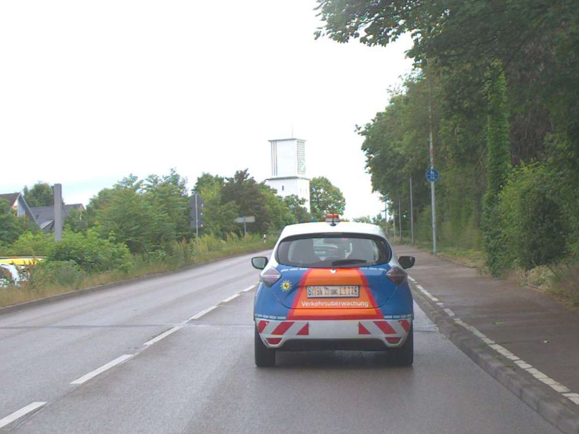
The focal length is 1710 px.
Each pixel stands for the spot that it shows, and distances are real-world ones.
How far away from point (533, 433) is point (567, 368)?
4.26 m

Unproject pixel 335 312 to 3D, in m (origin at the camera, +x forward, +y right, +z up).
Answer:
(17.27, 0.46, -0.96)

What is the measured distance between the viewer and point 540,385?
15034 mm

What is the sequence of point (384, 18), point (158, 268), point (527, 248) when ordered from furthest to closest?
point (158, 268) → point (527, 248) → point (384, 18)

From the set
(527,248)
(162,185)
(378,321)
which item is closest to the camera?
(378,321)

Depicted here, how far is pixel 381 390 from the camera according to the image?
15.9 m

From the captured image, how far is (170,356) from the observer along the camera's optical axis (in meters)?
20.1

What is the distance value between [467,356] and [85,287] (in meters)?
21.0

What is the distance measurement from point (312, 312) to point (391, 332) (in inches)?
32.5

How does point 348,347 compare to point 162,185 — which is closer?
point 348,347

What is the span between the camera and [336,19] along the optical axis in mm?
24684

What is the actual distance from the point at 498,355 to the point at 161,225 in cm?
4197

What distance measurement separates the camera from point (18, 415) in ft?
45.1

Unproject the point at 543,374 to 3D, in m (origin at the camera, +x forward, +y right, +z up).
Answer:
(16.12, 2.40, -1.47)

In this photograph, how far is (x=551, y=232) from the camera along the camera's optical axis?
1460 inches

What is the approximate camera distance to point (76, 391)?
15.9m

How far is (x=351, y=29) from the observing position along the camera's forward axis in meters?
24.9

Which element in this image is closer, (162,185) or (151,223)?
(151,223)

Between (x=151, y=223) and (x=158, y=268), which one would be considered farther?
(x=151, y=223)

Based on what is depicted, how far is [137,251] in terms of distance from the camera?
49507 millimetres

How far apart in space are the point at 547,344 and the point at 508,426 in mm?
6545

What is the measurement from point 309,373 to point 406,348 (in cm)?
103

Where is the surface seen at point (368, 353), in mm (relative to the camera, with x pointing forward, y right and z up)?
(17282, 801, -1374)
